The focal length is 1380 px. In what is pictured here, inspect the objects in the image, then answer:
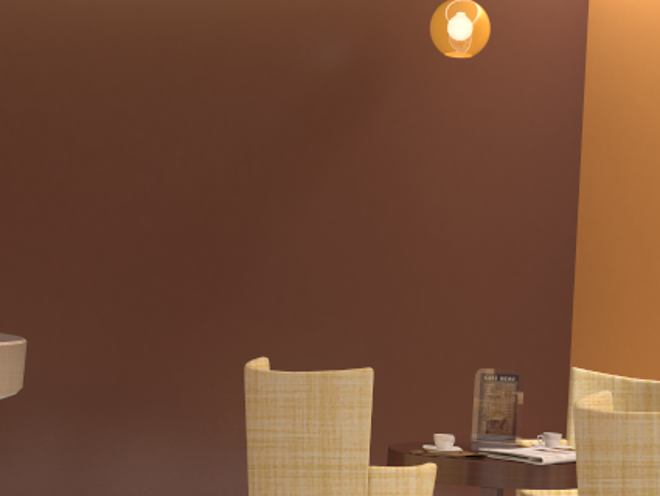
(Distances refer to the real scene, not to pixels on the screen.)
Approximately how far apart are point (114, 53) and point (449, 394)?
2.55m

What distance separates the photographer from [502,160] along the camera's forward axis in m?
7.53

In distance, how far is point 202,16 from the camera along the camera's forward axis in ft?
21.3

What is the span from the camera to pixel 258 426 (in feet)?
16.5

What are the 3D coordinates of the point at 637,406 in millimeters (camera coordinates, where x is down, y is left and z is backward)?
(749, -1446, -6422)

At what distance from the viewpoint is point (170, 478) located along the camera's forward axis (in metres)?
6.41

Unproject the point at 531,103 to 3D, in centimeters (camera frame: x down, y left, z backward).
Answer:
(-81, -113, -765)

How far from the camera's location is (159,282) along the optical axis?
636 centimetres

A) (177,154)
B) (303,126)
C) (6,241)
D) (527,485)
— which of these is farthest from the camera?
(303,126)

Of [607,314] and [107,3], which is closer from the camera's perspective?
[107,3]

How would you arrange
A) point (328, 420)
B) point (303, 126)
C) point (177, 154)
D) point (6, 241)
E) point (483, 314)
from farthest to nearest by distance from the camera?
point (483, 314)
point (303, 126)
point (177, 154)
point (6, 241)
point (328, 420)

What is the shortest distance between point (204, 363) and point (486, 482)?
5.86 feet

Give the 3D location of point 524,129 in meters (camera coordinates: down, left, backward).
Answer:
(-0.66, -1.08, -7.61)

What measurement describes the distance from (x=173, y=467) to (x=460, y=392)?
171cm

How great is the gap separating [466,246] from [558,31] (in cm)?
140

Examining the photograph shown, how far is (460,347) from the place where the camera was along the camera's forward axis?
737cm

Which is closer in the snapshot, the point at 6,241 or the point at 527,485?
the point at 527,485

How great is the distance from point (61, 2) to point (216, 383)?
6.14ft

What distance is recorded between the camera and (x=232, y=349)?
6.60m

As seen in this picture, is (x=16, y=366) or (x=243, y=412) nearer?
(x=16, y=366)

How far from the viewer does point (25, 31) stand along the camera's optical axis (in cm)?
590

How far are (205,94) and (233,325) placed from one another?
110cm

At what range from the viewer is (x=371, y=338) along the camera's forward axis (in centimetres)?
707
